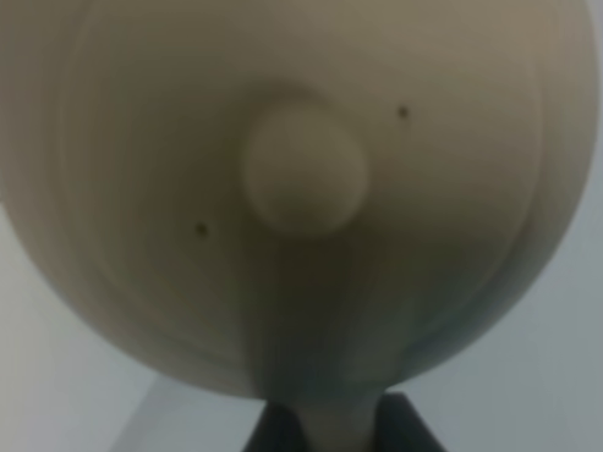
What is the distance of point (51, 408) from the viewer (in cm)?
42.9

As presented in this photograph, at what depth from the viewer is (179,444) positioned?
556 millimetres

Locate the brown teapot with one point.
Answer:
(291, 165)

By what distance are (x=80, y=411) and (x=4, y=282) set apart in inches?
8.51

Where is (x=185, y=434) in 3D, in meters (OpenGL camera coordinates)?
(-0.087, -0.156, -0.556)

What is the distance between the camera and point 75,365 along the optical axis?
0.403 m

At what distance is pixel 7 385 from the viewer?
358 millimetres

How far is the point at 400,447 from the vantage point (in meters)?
0.096

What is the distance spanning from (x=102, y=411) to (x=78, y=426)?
0.020m

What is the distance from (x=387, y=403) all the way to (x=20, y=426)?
35.6 centimetres

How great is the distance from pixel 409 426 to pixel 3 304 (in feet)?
0.754

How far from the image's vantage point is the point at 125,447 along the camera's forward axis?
56.8 centimetres

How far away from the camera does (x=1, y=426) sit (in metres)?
0.393

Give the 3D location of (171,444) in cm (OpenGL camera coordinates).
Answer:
(-9.7, -16.4, -55.9)

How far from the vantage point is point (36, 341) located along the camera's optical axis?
0.343 metres
